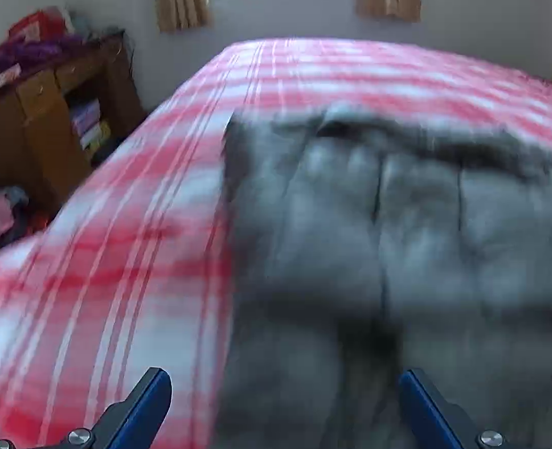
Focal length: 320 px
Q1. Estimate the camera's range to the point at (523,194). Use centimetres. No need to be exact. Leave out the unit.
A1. 23

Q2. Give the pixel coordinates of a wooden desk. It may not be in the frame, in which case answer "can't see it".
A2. (40,126)

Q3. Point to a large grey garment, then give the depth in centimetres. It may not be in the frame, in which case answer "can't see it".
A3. (434,290), 16 cm

